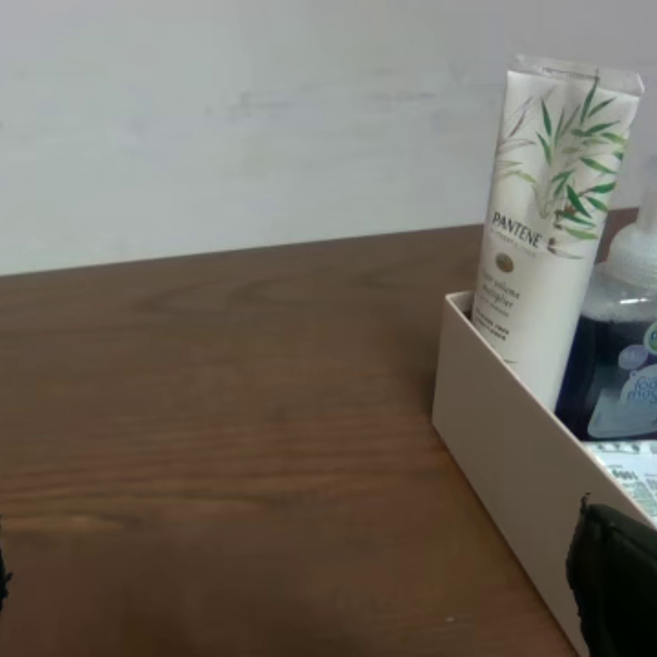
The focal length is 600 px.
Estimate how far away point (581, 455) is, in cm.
21.7
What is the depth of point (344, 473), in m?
0.342
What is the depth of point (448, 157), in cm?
60.1
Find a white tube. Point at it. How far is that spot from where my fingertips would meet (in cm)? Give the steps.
Where the fingertips would meet: pixel (268, 539), depth ≈ 9.5 cm
White tube: pixel (572, 101), depth ≈ 23.4 cm
Forward = object depth - fingertip depth = 23.4 - 9.5 = 13.9 cm
Right of the fingertips ≈ 11.9 cm
Down from the fingertips ≈ -12.4 cm
Straight-line distance = sqrt(forward^2 + right^2 + down^2) = sqrt(13.9^2 + 11.9^2 + (-12.4)^2) = 22.1 cm
